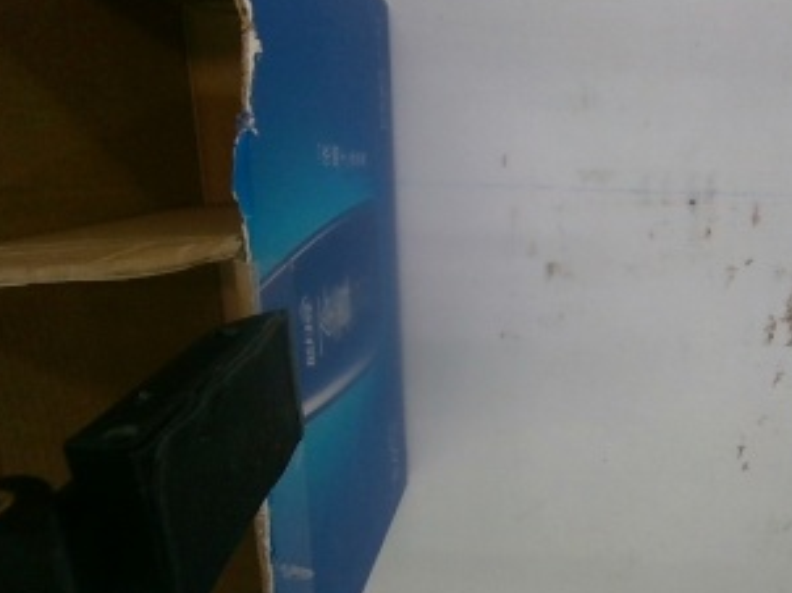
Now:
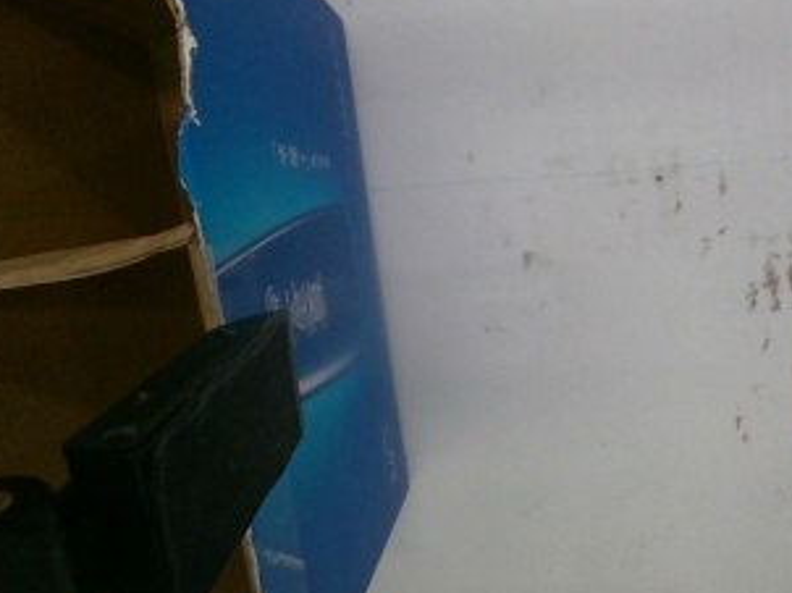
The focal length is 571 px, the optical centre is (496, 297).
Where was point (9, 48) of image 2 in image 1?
[45, 10]
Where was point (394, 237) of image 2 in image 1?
[418, 233]
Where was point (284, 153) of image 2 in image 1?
[327, 154]
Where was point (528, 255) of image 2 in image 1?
[551, 266]
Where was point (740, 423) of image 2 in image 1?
[742, 452]
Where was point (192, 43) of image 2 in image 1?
[257, 47]
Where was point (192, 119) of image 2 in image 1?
[250, 128]
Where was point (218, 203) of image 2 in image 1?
[267, 214]
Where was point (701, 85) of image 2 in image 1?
[746, 112]
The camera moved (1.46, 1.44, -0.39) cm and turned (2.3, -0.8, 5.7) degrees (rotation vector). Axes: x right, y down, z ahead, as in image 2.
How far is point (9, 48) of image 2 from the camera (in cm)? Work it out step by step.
In image 1: (45, 10)
Lens distortion: small
With the camera's turn undone = (45, 10) rotated by (-2.3, 0.8, -5.7) degrees = (41, 85)
Shift in y = 85 - 48 = 37 px
Pixels from centre = 85 - 297 = -212 px
Depth = (focal length · move down - pixels from centre · move ahead) / shift = (571 · 1.44 - (-212) · (-0.39)) / 37 = (822.24 - 82.68) / 37 = 739.56 / 37 = 20.0 cm
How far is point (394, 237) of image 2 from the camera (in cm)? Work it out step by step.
In image 1: (418, 233)
Lens distortion: small
With the camera's turn undone = (418, 233) rotated by (-2.3, 0.8, -5.7) degrees = (422, 264)
Shift in x = 422 - 394 = 28 px
Pixels from centre = 422 - 496 = -74 px
Depth = (focal length · move right - pixels from centre · move ahead) / shift = (571 · 1.46 - (-74) · (-0.39)) / 28 = (833.66 - 28.86) / 28 = 804.8 / 28 = 28.7 cm
